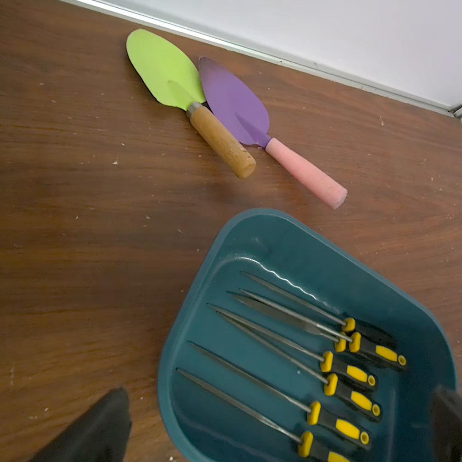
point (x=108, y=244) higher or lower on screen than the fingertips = higher
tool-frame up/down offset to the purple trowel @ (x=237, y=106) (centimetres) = up: 3.7
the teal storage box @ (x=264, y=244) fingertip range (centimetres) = 17.8
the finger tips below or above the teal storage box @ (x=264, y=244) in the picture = below
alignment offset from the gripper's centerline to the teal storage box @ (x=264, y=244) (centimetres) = left: 1.0 / down: 5.1
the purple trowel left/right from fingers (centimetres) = left: 4.4
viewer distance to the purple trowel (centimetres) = 35.4
